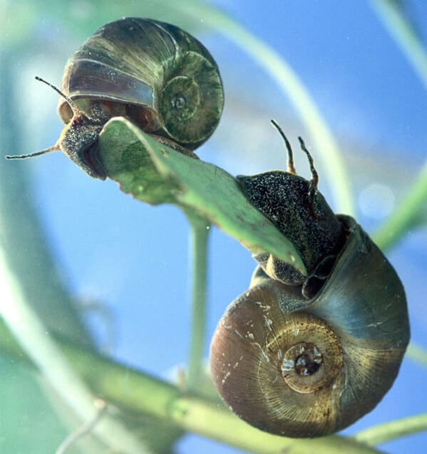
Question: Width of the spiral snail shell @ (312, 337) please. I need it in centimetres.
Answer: 2.8 centimetres

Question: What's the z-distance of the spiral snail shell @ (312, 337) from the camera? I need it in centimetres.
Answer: 11.1 centimetres

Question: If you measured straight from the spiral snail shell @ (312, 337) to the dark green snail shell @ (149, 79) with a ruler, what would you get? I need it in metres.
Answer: 0.039 metres

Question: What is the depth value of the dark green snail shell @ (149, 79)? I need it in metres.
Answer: 0.107 metres

